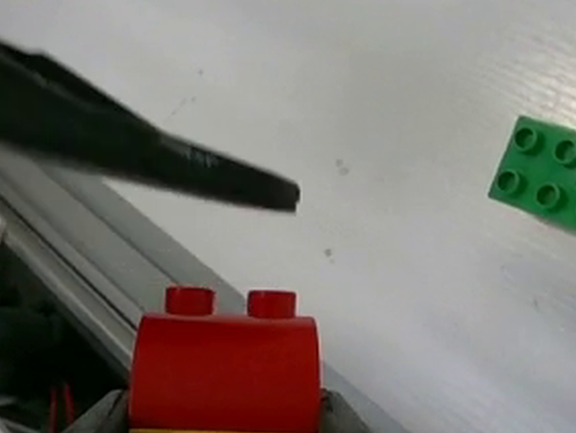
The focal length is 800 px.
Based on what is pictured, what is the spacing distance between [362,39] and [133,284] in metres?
0.201

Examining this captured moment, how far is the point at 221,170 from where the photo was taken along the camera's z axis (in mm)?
142

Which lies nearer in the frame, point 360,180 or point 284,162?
point 360,180

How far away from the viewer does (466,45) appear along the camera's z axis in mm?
344

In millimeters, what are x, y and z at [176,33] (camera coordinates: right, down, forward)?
(-64, -103, 470)

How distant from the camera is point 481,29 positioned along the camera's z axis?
34.1cm

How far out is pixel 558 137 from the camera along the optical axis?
0.925ft

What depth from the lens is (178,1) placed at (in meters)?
0.471

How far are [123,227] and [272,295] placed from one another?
356mm

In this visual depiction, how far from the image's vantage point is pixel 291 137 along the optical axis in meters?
0.403

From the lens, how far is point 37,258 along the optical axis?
532 millimetres

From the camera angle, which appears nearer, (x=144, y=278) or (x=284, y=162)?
(x=284, y=162)

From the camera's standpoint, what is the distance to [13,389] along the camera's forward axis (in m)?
0.470

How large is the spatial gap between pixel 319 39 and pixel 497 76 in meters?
0.099

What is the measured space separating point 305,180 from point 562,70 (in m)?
0.129

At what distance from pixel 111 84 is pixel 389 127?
214 millimetres

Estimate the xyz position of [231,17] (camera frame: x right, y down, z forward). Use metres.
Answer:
(-0.031, -0.105, 0.440)

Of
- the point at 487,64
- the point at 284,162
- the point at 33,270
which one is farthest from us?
the point at 33,270

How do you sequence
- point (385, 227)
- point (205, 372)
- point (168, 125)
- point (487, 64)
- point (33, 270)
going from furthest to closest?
point (33, 270)
point (168, 125)
point (385, 227)
point (487, 64)
point (205, 372)

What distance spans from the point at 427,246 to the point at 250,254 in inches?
4.10

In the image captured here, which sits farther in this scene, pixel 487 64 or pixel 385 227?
pixel 385 227

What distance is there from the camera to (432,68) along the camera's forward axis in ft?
1.161

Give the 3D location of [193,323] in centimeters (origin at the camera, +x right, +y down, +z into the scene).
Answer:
(-1.7, 1.9, 13.8)
